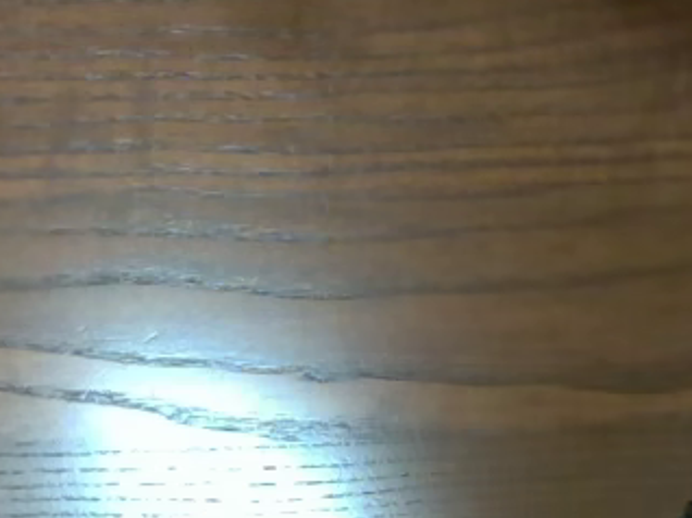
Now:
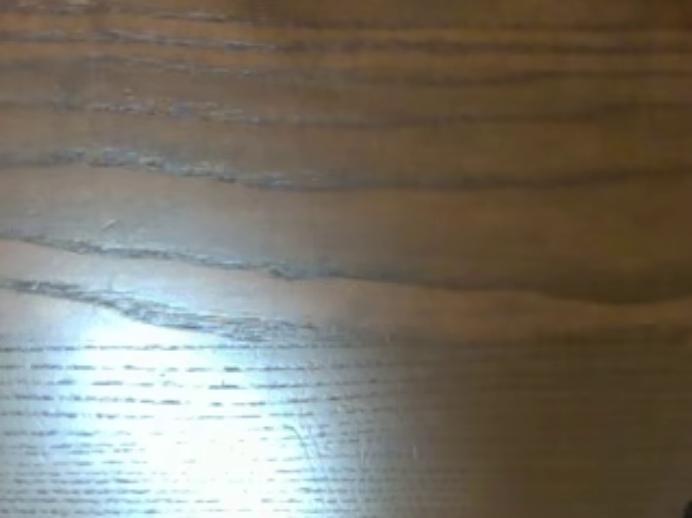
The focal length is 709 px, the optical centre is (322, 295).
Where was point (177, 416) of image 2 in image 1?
[217, 514]
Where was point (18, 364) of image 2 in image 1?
[68, 468]
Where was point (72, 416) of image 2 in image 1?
[119, 516]
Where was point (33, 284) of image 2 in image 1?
[82, 393]
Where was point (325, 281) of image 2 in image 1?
[355, 382]
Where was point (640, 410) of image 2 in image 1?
[669, 496]
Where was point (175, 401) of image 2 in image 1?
[215, 499]
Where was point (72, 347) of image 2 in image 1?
[119, 450]
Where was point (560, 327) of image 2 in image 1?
[583, 418]
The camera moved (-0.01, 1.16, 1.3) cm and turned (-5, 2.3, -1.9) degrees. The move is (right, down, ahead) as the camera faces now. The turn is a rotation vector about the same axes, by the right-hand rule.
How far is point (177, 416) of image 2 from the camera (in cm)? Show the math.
Same point in image 1: (217, 514)
Lens distortion: small
With the camera's turn undone = (217, 514) rotated by (5, -2.3, 1.9) degrees = (184, 445)
Shift in y = 445 − 416 = 29 px
Pixels from centre = 445 − 295 = 150 px
Depth = (focal length × move down − pixels from centre × move ahead) / shift = (709 × 1.16 − 150 × 1.3) / 29 = (822.44 − 195) / 29 = 627.44 / 29 = 21.6 cm
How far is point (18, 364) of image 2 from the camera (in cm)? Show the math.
Same point in image 1: (68, 468)
Lens distortion: small
With the camera's turn undone = (68, 468) rotated by (5, -2.3, 1.9) degrees = (35, 397)
Shift in y = 397 − 364 = 33 px
Pixels from centre = 397 − 295 = 102 px
Depth = (focal length × move down − pixels from centre × move ahead) / shift = (709 × 1.16 − 102 × 1.3) / 33 = (822.44 − 132.6) / 33 = 689.84 / 33 = 20.9 cm
